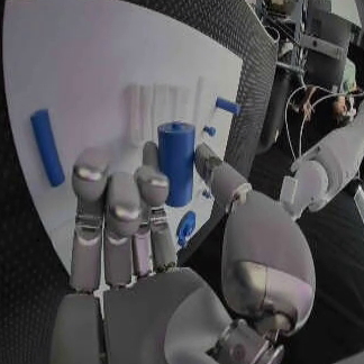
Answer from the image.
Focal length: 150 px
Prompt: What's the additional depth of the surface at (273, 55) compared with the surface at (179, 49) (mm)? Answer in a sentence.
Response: Measured from the camera, the surface at (273, 55) sits behind the surface at (179, 49) by 298 mm.

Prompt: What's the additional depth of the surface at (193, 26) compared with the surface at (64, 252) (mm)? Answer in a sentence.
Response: Measured from the camera, the surface at (193, 26) sits behind the surface at (64, 252) by 28 mm.

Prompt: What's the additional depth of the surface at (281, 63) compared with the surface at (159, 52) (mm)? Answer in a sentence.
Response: Measured from the camera, the surface at (281, 63) sits behind the surface at (159, 52) by 712 mm.

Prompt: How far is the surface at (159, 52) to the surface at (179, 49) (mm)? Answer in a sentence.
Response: Going straight from the surface at (159, 52) to the surface at (179, 49) covers 33 mm.

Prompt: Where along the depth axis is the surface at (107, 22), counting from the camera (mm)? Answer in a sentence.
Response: The z-distance from the camera to the surface at (107, 22) is 93 mm.

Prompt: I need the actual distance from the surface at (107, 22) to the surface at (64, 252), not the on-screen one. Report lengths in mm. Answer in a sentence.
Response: Measured in 3D, the distance from the surface at (107, 22) to the surface at (64, 252) is 198 mm.

